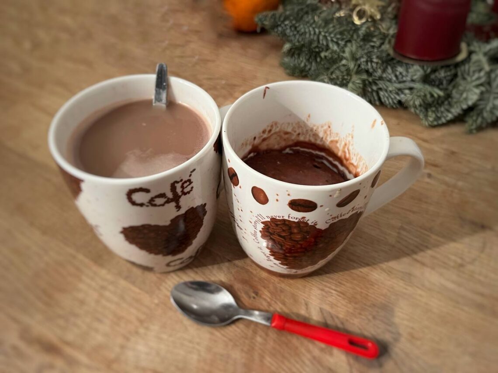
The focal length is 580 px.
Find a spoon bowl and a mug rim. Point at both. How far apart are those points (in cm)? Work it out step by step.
Spoon bowl: at (205, 302), depth ~ 36.6 cm
Mug rim: at (127, 181), depth ~ 31.0 cm
Difference in the image plane ~ 8.5 cm
Depth difference = 36.6 - 31.0 = 5.6 cm
Total distance = sqrt(difference in the image plane**2 + depth difference**2) = sqrt(8.5**2 + 5.6**2) = 10.2 cm
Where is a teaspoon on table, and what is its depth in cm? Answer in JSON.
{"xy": [227, 311], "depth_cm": 36.1}
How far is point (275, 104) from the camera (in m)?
0.38
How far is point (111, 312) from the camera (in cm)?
37.0
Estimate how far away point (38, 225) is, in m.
0.42
